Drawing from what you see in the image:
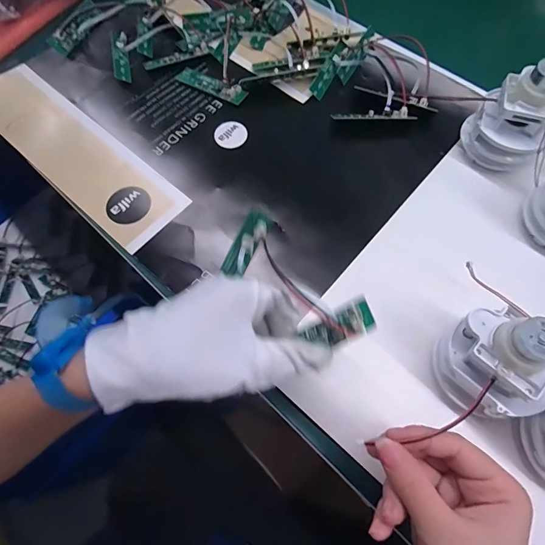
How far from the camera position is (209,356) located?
0.626 feet

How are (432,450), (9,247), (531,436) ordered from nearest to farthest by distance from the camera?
(432,450)
(531,436)
(9,247)

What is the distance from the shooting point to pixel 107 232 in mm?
329

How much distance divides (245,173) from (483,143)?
22.1 centimetres

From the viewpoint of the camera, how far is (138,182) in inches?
13.89

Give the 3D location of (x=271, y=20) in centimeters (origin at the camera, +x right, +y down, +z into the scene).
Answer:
(-0.1, -30.3, 43.2)

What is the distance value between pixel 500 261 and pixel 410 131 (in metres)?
0.159

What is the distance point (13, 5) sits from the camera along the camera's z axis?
44.1 cm

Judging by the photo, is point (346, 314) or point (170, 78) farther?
point (170, 78)

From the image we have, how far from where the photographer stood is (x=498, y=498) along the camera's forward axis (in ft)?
0.595

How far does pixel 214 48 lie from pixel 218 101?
83mm

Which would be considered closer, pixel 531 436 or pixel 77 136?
pixel 531 436

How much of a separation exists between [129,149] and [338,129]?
220mm

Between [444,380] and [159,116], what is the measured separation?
0.371 meters

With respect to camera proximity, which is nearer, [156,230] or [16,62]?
[156,230]

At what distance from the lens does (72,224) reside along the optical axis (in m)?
0.691

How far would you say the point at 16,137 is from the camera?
0.377 meters

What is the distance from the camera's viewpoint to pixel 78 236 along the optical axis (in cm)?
68.4

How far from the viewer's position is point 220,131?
0.375 m

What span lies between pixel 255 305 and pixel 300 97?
0.280 meters

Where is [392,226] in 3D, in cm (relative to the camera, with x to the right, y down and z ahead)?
(10.8, -4.1, 32.2)

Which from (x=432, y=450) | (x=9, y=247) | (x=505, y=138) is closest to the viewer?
(x=432, y=450)

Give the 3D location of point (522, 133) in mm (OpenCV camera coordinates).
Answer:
(218, -121, 313)
